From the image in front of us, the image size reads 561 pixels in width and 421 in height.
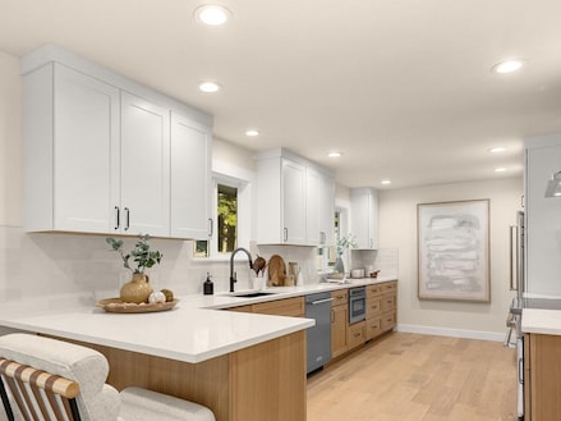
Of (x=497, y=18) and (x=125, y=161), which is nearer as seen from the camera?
(x=497, y=18)

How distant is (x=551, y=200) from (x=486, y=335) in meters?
2.99

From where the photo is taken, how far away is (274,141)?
4296 mm

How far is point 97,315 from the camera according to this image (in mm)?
2377

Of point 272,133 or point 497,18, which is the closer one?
point 497,18

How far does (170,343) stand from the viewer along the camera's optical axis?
1586 mm

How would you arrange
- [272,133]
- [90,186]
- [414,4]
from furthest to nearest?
1. [272,133]
2. [90,186]
3. [414,4]

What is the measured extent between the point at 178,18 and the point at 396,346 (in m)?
5.03

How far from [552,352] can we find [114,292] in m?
2.58

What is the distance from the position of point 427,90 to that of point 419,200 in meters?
4.09

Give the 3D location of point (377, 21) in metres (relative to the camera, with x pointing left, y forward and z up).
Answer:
(-0.47, 2.15, 0.92)

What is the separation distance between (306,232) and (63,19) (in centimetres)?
331

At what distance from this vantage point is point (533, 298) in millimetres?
3420

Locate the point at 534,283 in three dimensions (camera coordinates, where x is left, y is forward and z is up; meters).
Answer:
(-2.30, 3.92, -0.67)

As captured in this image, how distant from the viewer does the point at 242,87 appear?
2.96m

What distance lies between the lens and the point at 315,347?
418 centimetres

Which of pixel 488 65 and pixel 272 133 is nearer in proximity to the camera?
pixel 488 65

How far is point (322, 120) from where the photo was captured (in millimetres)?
3691

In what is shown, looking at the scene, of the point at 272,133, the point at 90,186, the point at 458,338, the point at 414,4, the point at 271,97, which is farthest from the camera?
the point at 458,338

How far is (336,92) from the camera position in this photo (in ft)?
10.1

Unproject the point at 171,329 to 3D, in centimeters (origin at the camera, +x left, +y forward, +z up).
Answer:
(51, 191, -55)

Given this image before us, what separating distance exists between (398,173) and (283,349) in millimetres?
4424

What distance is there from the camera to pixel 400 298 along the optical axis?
271 inches
